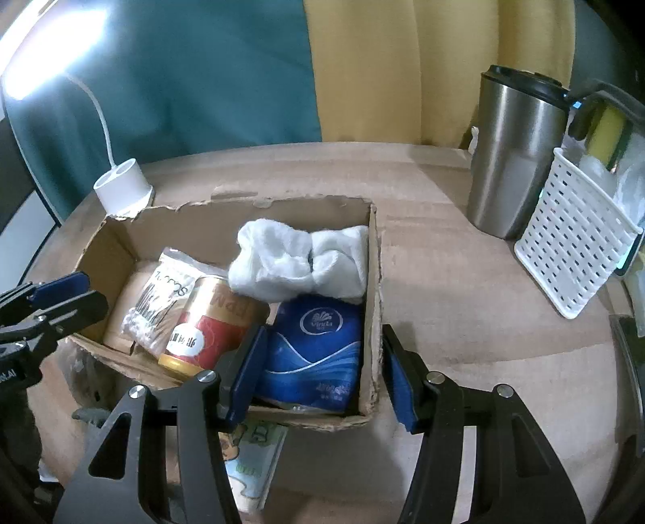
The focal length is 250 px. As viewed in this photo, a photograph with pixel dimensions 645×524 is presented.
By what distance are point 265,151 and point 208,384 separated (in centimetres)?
39.5

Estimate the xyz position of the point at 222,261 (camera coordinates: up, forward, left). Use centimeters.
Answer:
(0.4, 21.2, 8.6)

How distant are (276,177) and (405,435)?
0.321m

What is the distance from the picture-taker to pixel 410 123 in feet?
1.066

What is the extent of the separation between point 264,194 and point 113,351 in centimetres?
24.8

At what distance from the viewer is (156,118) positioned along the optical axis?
35.1 cm

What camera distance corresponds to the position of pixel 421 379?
0.249ft

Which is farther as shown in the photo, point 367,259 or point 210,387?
point 367,259

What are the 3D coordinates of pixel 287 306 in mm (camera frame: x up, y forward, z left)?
(-25, 152, 20)

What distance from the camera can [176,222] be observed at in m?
0.186

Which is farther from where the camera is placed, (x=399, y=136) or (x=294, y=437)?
(x=399, y=136)

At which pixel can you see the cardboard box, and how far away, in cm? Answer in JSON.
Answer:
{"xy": [373, 258], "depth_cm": 13.4}

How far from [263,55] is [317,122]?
0.475 ft

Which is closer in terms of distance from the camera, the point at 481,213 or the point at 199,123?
the point at 481,213

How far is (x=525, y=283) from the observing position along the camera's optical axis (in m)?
0.171

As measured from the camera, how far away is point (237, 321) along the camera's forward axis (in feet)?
0.433

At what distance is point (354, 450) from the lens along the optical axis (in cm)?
11.8

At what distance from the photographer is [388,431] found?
4.88 inches
